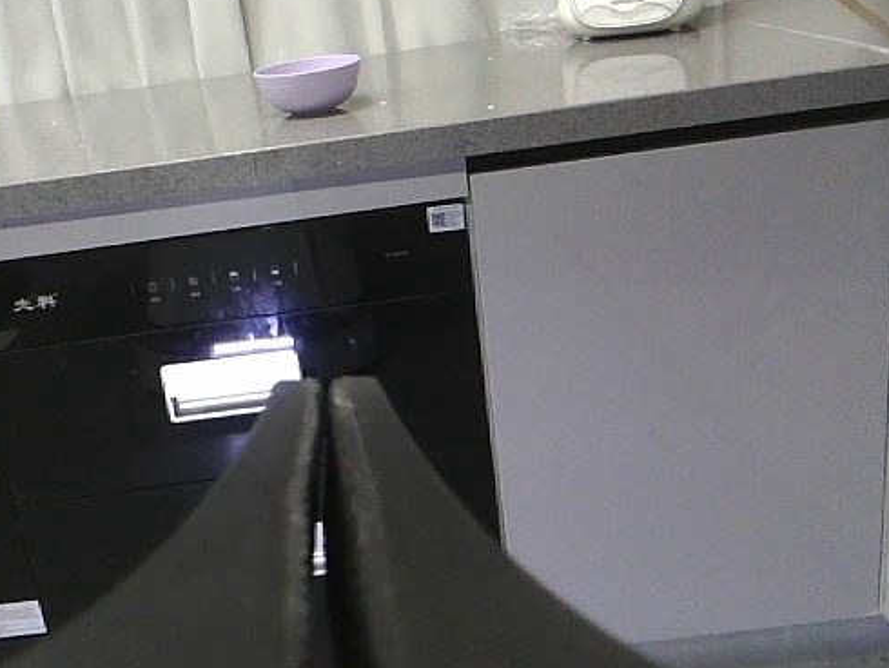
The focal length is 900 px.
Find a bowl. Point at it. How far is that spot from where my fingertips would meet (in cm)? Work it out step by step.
Where the fingertips would meet: pixel (328, 446), depth: about 12.0 cm
Bowl: pixel (305, 86), depth: about 105.2 cm
Forward = object depth - fingertip depth = 105.2 - 12.0 = 93.2 cm
Right of the fingertips: about -2.6 cm
Down from the fingertips: about -18.6 cm
Straight-line distance = sqrt(forward^2 + right^2 + down^2) = sqrt(93.2^2 + (-2.6)^2 + (-18.6)^2) = 95.1 cm
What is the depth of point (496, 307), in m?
1.028
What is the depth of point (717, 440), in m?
1.079
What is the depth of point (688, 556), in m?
1.134
